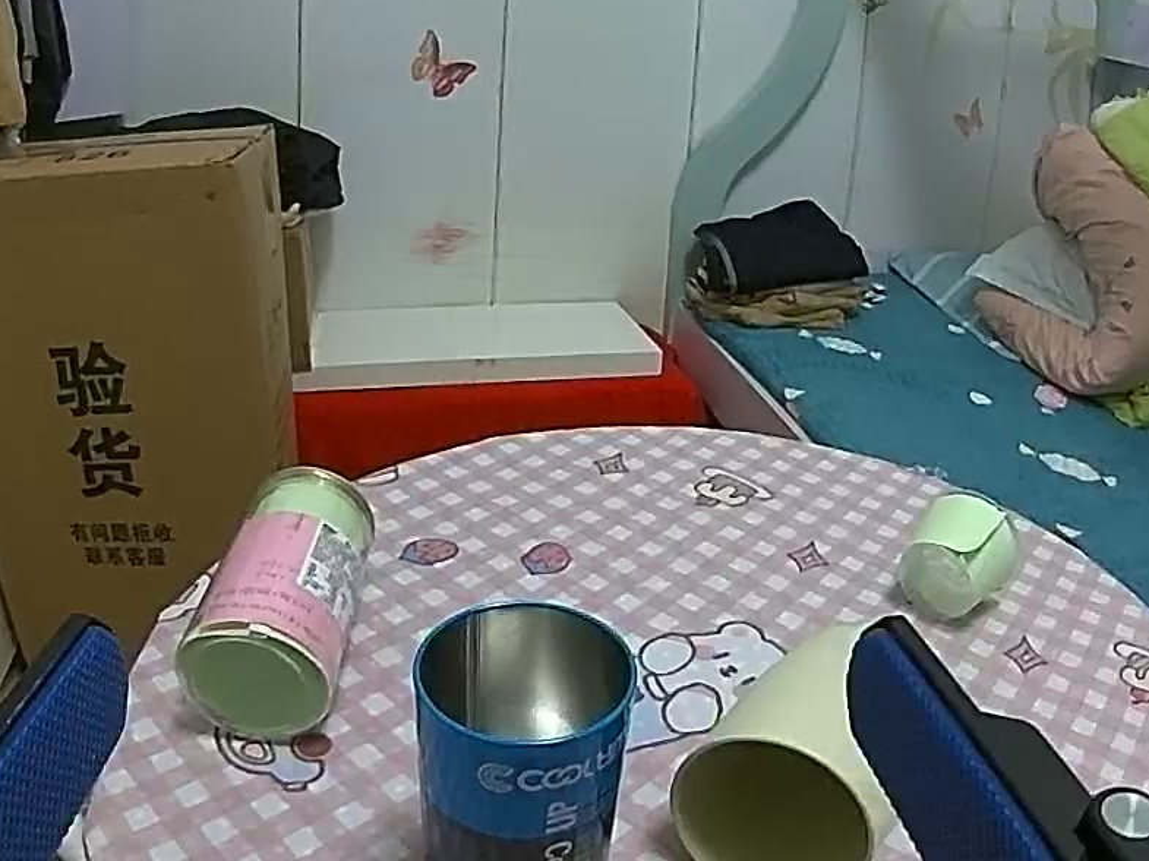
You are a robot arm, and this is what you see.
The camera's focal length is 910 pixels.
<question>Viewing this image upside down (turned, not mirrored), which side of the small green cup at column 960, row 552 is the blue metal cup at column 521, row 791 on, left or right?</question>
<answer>right</answer>
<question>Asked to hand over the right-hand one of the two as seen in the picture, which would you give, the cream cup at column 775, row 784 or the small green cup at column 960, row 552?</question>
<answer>the small green cup</answer>
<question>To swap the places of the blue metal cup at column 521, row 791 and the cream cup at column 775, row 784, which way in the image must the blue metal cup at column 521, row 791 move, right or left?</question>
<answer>right</answer>
